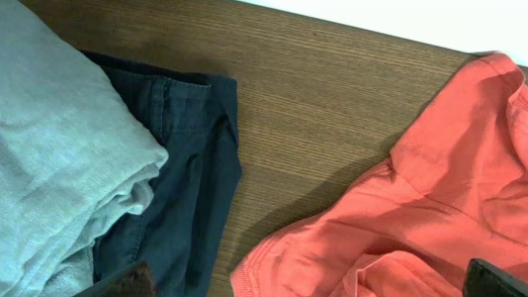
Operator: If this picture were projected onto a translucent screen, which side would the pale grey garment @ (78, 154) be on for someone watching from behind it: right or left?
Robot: right
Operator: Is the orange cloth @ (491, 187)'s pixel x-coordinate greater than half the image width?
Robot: yes
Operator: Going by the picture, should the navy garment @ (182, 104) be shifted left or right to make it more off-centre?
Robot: left
